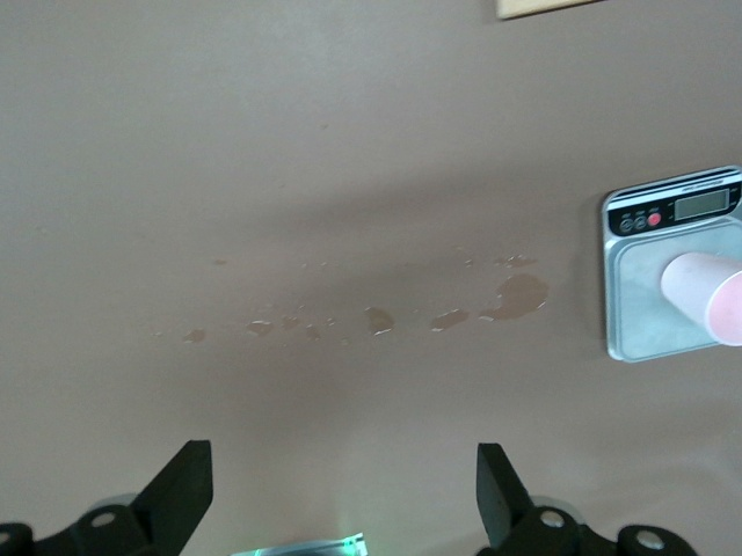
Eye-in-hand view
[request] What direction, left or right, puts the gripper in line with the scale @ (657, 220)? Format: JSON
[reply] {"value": "right"}
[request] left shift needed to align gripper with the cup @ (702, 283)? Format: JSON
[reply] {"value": false}
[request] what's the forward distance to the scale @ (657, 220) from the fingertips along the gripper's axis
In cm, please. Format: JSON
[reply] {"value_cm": 31.2}
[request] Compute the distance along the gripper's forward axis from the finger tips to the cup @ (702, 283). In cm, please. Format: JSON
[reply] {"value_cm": 25.2}
